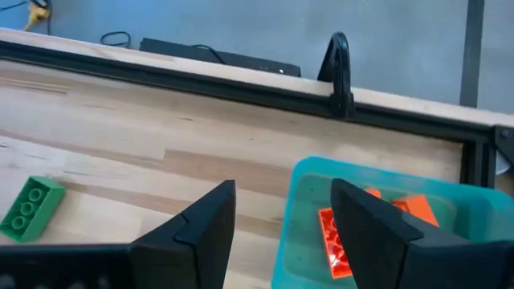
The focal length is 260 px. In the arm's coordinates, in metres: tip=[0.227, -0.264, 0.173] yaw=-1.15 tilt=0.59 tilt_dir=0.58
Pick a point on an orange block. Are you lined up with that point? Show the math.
Orange block: pixel (413, 204)
Spot straight below the gripper: (288, 196)
Offset right in the image ≈ 0.118 m
Offset up in the image ≈ -0.007 m
Image right, in the arm's axes = (cos(yaw), sin(yaw)) = (cos(-1.15), sin(-1.15)) = (0.408, -0.913)
Image up, in the arm's axes = (-sin(yaw), cos(yaw)) = (0.913, 0.408)
Move = offset right · image right + offset up · image up = 0.118 · (0.408, -0.913) + (-0.007) · (0.913, 0.408) = (0.042, -0.111) m
New position = tip + move = (0.227, -0.264) + (0.042, -0.111) = (0.269, -0.375) m
Length of the move = √(0.042² + (-0.111)²) = 0.119 m
Lined up (within 0.02 m)? 0.119 ≥ 0.02, so no
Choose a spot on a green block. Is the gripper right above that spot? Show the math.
Green block: pixel (27, 217)
Spot straight below the gripper: (288, 196)
Offset right in the image ≈ -0.285 m
Offset up in the image ≈ -0.024 m
Image right, in the arm's axes = (cos(yaw), sin(yaw)) = (cos(-1.15), sin(-1.15)) = (0.408, -0.913)
Image up, in the arm's axes = (-sin(yaw), cos(yaw)) = (0.913, 0.408)
Move = offset right · image right + offset up · image up = -0.285 · (0.408, -0.913) + (-0.024) · (0.913, 0.408) = (-0.138, 0.250) m
New position = tip + move = (0.227, -0.264) + (-0.138, 0.250) = (0.089, -0.014) m
Length of the move = √((-0.138)² + 0.250²) = 0.286 m
Lined up (within 0.02 m)? 0.286 ≥ 0.02, so no
